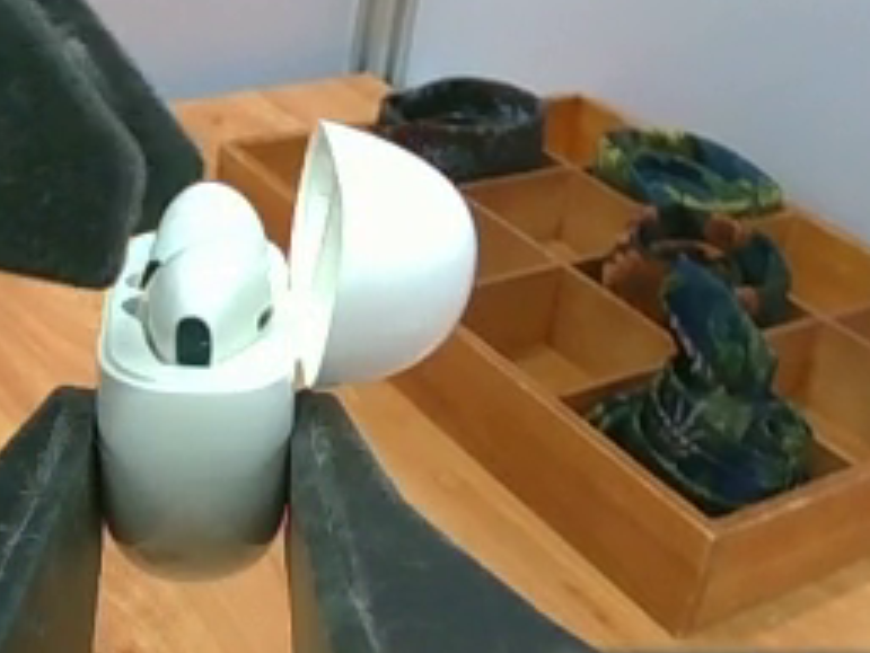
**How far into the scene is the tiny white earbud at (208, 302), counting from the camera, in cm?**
12.8

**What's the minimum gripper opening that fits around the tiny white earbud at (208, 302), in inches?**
0.5

